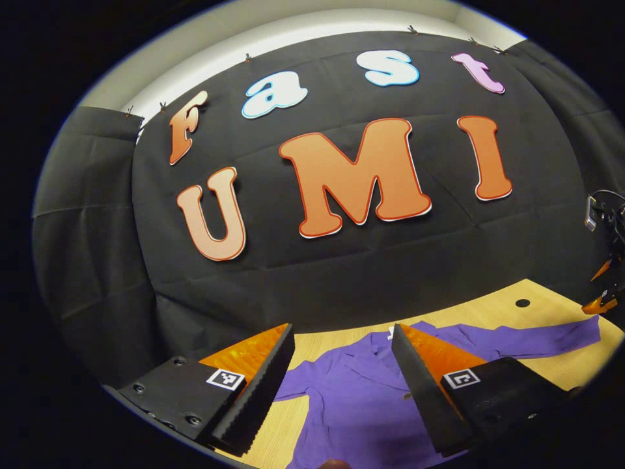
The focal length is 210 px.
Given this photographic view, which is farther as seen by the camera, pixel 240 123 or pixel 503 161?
pixel 240 123

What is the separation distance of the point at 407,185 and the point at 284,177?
35.8cm

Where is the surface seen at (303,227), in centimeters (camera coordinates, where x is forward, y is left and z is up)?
(61.5, 2.8, 2.5)

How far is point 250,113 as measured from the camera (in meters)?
0.59

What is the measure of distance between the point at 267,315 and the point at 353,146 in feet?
2.43

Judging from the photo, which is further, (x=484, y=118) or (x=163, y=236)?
(x=163, y=236)

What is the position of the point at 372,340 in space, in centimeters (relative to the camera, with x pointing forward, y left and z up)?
(58.5, -18.9, -39.8)

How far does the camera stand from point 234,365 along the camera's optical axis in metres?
0.08

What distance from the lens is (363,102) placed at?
0.50 metres

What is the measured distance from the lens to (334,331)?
72.4 cm

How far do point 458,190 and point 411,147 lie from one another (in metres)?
0.20

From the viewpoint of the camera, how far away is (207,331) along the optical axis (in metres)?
0.82

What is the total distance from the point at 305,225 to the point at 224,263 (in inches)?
14.09

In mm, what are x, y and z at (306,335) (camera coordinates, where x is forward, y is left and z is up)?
(748, 34, -456)

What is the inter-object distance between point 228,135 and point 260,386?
77.6cm

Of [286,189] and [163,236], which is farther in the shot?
[163,236]

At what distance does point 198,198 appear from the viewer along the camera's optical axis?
2.263ft

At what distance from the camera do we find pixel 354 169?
21.33 inches

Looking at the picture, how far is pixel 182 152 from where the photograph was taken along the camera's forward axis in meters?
0.68

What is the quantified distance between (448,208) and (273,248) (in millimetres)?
557

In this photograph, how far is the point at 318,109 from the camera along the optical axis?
0.54 m
